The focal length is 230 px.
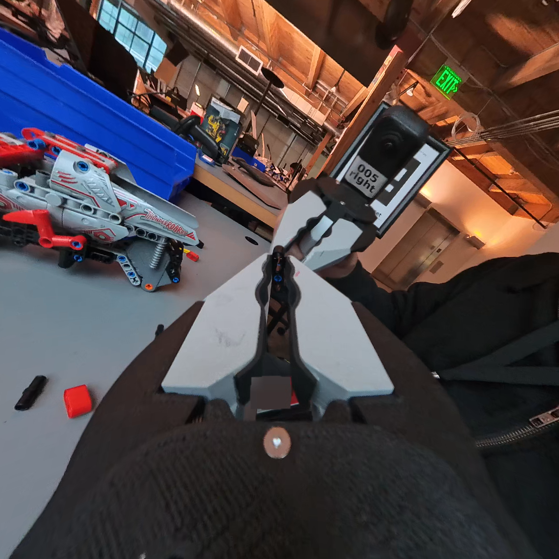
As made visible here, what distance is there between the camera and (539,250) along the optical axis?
3.518 metres

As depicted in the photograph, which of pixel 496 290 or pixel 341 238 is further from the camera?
pixel 496 290

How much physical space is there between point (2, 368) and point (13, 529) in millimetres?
71

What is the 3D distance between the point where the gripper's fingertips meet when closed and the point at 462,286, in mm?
347

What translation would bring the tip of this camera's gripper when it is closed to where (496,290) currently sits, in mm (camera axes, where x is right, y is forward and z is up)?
(285, 156, -29)

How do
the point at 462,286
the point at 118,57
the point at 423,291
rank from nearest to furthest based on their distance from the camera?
1. the point at 462,286
2. the point at 423,291
3. the point at 118,57

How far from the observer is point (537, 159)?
133.77 inches

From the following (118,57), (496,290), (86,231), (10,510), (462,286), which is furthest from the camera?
(118,57)

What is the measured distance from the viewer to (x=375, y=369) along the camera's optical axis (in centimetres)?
6.9

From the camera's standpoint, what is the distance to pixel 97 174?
15.2cm

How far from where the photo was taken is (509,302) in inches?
11.17

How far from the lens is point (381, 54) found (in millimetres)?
3020

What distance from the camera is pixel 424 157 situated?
2.233 feet

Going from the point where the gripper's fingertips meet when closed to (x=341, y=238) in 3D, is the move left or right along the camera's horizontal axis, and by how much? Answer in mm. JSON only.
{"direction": "right", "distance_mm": 54}

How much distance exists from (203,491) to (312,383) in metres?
0.036

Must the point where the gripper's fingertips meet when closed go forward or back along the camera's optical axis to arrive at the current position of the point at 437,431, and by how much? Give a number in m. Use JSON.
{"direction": "back", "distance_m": 0.097}

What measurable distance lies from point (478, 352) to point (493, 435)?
9.0 centimetres

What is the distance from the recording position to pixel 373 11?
2.829 m

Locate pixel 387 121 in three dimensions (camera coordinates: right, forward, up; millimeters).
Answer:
(92, 199, 134)

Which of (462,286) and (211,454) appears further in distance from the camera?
(462,286)

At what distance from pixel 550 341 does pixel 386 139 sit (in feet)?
0.803

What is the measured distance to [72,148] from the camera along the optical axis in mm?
156

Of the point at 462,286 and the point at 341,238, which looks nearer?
the point at 341,238

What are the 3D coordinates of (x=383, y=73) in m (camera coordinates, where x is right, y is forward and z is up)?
(1.375, 3.107, 2.732)

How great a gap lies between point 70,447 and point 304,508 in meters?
0.127

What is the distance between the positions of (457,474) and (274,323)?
3.944 feet

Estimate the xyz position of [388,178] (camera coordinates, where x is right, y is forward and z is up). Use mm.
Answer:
(109, 235, 101)
